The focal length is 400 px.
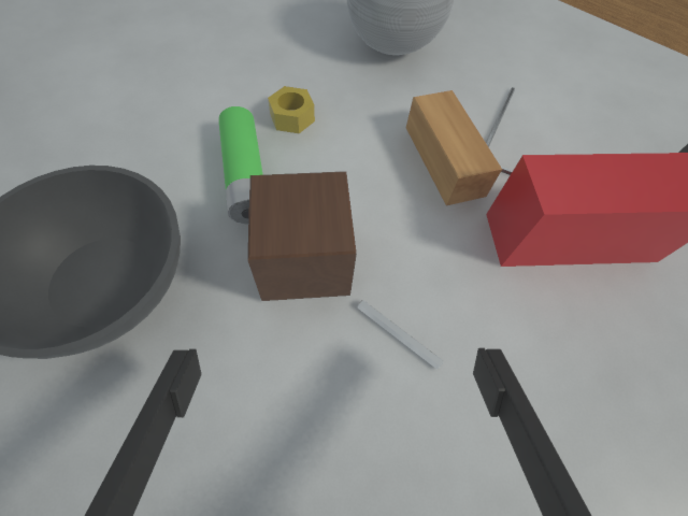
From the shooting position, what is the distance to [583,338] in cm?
19.3

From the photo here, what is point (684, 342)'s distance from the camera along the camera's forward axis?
195 mm

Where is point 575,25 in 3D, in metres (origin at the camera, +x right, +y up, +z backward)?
(0.186, 0.187, -0.323)

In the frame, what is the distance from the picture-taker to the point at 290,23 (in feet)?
1.01

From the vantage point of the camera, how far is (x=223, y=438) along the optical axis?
0.16 meters

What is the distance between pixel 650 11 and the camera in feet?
4.83

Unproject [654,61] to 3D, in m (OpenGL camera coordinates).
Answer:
(0.233, 0.148, -0.303)

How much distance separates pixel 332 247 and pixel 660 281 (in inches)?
7.00

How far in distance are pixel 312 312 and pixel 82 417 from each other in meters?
0.11

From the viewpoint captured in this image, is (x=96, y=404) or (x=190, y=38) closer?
(x=96, y=404)

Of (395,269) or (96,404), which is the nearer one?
(96,404)

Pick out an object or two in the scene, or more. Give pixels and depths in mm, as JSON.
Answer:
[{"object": "hex key", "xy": [498, 123], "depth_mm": 259}, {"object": "bowl", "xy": [62, 263], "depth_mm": 195}, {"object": "block", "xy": [452, 147], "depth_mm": 217}, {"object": "cube", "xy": [301, 235], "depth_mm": 162}, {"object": "battery", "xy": [239, 159], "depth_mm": 211}, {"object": "nut", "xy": [290, 102], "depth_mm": 256}]

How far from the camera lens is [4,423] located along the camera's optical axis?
162 millimetres

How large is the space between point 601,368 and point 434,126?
0.484 ft

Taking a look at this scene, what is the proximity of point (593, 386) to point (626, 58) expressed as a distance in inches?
10.29

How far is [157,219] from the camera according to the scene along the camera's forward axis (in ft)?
0.64

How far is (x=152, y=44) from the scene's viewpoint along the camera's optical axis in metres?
0.29
